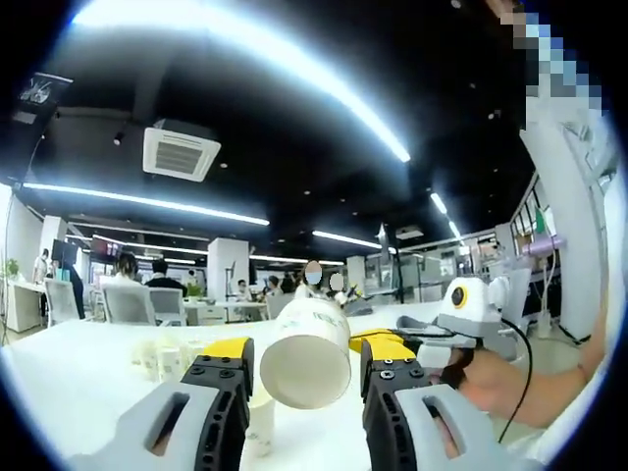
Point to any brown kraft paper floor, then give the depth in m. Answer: not in frame
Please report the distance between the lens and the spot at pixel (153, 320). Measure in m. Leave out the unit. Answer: 1.039
